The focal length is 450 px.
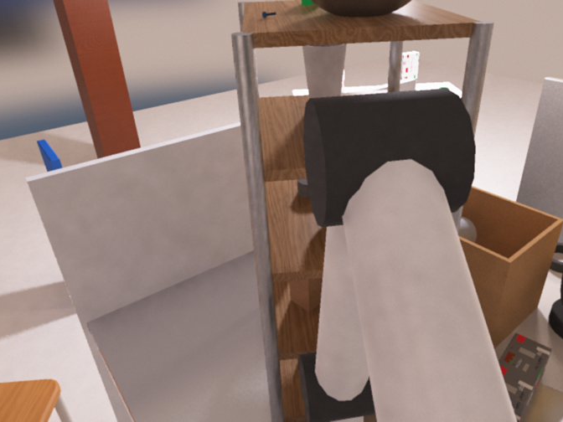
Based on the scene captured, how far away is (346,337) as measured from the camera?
441 millimetres

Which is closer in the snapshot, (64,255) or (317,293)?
(317,293)

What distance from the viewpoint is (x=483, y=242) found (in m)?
0.990

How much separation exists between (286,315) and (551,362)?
0.512 metres

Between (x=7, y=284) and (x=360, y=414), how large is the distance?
2.351m

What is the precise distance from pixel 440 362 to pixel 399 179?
0.106 meters

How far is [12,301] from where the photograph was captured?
226.2 centimetres

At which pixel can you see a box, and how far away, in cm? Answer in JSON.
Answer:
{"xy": [523, 371], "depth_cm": 72.4}

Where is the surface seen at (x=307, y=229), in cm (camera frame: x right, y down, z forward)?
(3.9, 2.7, 68.8)

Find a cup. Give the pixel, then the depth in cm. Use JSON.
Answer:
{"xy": [324, 69], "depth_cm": 65.3}

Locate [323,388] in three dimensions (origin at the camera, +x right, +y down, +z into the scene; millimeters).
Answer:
(52, 217, 554)

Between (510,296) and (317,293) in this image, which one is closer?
(317,293)

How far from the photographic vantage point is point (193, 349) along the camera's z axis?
0.910 m

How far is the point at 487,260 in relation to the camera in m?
0.770

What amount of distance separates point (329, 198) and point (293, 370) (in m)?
0.628

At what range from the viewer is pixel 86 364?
6.193 ft

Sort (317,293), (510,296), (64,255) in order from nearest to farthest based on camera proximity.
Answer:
(317,293), (510,296), (64,255)

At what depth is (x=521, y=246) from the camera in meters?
0.919

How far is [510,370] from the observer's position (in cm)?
72.7
